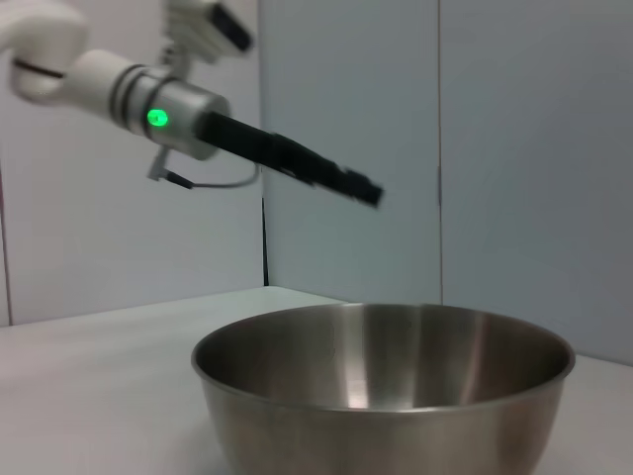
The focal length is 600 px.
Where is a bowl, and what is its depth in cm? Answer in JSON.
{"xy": [330, 390], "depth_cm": 43.9}
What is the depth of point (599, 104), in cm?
57.3
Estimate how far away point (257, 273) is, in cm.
103.0
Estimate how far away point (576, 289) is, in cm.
61.4
